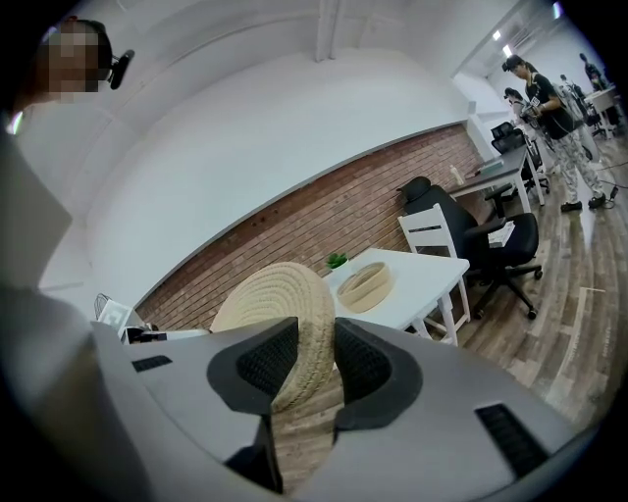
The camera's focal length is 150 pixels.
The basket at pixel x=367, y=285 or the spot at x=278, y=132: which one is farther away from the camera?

the spot at x=278, y=132

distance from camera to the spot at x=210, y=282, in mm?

1091 millimeters

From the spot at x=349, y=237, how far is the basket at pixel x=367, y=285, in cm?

73.3 centimeters

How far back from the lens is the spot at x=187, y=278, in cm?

107.4 centimeters

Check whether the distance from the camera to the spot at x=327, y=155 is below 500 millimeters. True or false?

false

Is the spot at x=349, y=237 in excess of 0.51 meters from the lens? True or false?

true

